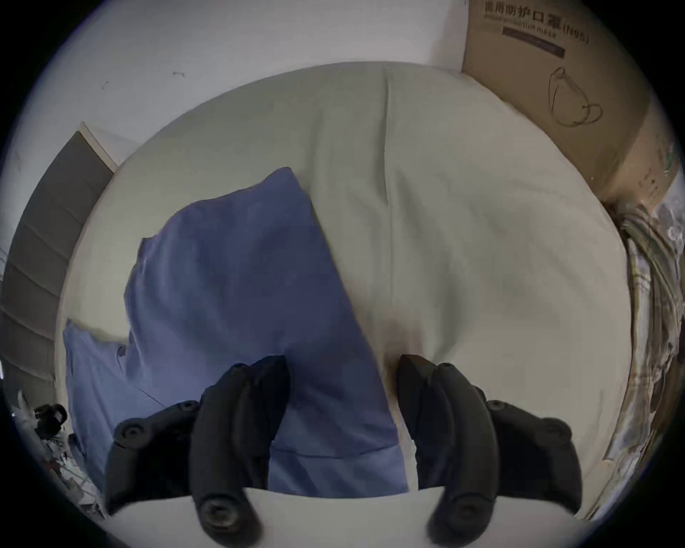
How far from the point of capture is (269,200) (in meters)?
0.19

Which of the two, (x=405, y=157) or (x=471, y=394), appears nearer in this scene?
(x=471, y=394)

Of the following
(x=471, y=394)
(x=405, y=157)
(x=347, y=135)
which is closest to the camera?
(x=471, y=394)

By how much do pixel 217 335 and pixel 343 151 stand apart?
0.20m

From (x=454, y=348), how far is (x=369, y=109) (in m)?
0.26

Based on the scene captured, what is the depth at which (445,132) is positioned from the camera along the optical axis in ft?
0.54

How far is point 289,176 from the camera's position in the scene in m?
0.15

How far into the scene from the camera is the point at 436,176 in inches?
5.42

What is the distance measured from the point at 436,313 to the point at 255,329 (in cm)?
13.9

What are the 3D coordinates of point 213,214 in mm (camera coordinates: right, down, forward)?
(-137, -64, 182)

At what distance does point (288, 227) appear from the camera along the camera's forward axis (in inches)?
6.99

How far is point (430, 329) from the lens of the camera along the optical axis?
0.317 feet

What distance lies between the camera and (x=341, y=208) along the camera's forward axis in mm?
132

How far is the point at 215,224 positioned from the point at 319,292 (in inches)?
5.17

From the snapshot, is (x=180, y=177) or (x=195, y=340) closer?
(x=195, y=340)

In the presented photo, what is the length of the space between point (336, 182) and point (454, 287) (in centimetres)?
10.9

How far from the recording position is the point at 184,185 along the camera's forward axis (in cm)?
18.0

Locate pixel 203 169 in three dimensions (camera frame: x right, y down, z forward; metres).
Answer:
(-0.168, -0.127, 0.185)

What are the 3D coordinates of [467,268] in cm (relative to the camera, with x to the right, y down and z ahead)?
(7.5, -0.4, 10.7)

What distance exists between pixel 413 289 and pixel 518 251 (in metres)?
0.09

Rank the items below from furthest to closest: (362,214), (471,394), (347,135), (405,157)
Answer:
(347,135) > (405,157) > (362,214) > (471,394)

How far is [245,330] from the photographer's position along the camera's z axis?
0.516 feet

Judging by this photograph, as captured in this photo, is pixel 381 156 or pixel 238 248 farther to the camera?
pixel 238 248
